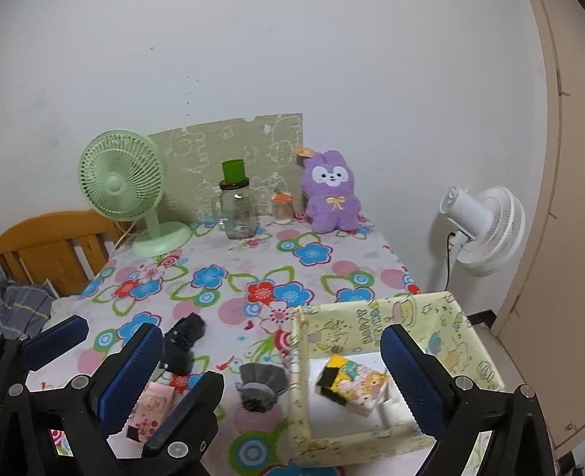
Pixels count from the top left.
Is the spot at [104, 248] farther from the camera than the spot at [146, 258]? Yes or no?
Yes

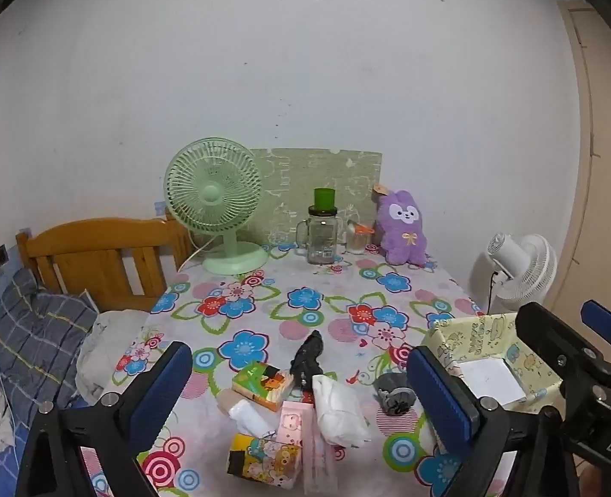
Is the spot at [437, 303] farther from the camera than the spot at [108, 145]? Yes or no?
No

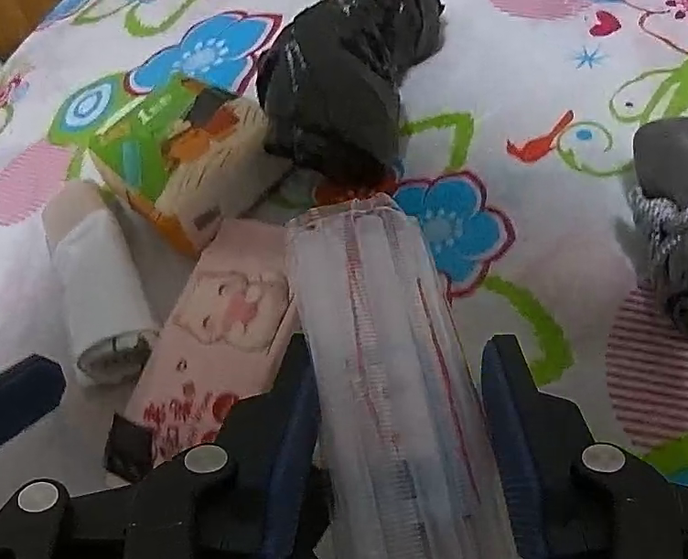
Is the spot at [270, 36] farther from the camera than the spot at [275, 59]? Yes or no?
Yes

